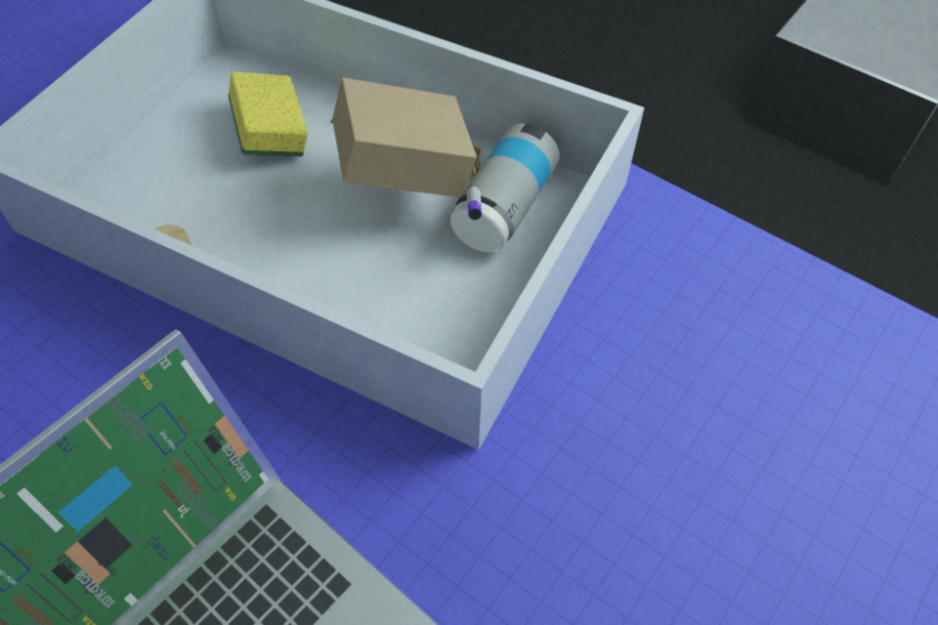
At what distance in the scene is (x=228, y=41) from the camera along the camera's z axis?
3.783 feet

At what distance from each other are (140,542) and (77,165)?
0.51 m

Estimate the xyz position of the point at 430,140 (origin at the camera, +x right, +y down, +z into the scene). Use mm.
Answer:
(-41, -181, 879)

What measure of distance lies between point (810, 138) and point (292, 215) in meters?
1.61

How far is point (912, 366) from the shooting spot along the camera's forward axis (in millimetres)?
875

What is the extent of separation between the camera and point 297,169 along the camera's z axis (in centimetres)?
102.3

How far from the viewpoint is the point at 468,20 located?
8.069ft

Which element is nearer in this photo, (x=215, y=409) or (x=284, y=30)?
(x=215, y=409)

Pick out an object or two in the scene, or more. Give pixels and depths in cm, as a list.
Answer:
- box [402, 139]: 86.3 cm
- battery [474, 203]: 86.6 cm

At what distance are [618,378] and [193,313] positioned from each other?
0.46 meters

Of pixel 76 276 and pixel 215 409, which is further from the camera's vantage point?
pixel 76 276

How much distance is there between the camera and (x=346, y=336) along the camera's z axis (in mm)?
763

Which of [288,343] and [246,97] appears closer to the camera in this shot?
[288,343]

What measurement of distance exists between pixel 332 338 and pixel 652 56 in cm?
187.9

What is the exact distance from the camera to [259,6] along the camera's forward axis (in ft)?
3.51

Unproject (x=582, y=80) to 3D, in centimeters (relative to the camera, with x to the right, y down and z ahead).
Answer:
(31.5, -64.2, 231.1)

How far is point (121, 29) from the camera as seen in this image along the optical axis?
3.242 ft

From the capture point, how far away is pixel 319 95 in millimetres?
1100
